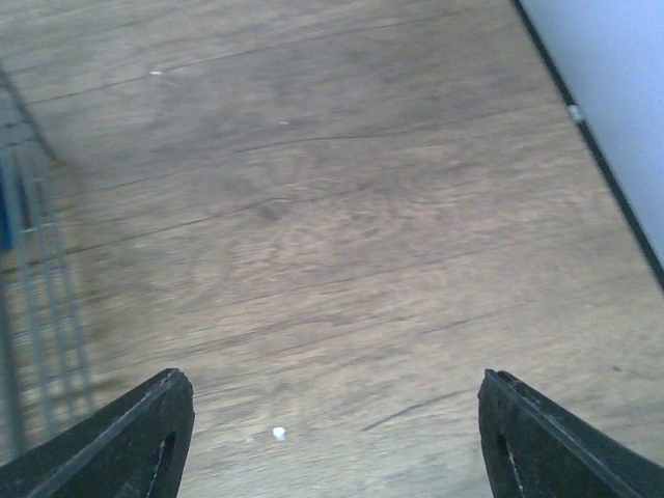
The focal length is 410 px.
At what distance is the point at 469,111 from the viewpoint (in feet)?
1.027

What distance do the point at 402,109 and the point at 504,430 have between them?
27.0 cm

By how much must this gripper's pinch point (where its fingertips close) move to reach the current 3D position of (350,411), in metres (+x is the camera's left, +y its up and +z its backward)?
(-0.011, -0.066, -0.155)

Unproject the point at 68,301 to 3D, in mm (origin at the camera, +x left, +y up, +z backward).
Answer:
(166, -33, -255)

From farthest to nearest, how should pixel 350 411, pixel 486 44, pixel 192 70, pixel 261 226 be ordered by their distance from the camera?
pixel 486 44 > pixel 192 70 > pixel 261 226 > pixel 350 411

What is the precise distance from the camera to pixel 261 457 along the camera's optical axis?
240 mm

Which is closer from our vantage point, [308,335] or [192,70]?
[308,335]

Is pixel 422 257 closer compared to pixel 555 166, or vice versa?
pixel 422 257

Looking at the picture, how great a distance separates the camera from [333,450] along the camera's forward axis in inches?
9.61

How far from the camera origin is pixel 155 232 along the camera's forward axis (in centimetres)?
27.1

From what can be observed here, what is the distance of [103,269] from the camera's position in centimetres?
26.2

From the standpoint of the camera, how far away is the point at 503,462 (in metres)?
0.083

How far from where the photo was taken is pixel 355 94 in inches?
12.19

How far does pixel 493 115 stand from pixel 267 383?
0.258 m

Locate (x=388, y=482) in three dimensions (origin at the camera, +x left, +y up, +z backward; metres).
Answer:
(-0.035, -0.141, -0.242)

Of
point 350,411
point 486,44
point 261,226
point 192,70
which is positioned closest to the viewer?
point 350,411

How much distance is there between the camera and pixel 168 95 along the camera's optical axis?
0.977 feet

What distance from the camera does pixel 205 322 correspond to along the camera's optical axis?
0.258 m

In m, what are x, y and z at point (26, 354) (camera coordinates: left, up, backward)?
(0.186, -0.065, -0.245)

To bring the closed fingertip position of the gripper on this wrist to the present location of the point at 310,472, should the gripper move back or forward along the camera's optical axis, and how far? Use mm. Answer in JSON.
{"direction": "forward", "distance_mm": 145}

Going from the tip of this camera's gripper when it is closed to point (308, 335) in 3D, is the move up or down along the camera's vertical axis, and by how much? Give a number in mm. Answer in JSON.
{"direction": "down", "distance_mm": 21}

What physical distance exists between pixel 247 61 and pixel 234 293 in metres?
0.179

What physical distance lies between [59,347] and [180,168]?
0.450ft

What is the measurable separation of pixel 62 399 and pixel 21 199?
5.34 inches

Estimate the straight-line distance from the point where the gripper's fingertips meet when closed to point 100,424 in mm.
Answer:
49

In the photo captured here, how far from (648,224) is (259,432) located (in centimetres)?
33.8
